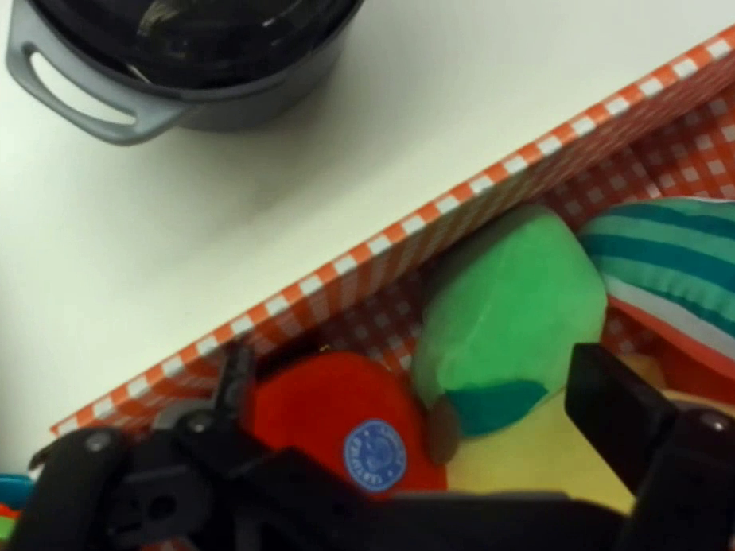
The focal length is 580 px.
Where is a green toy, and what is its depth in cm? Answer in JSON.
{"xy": [518, 300], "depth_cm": 19.3}
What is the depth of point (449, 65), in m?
0.253
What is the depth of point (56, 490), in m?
0.095
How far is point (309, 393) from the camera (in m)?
0.190
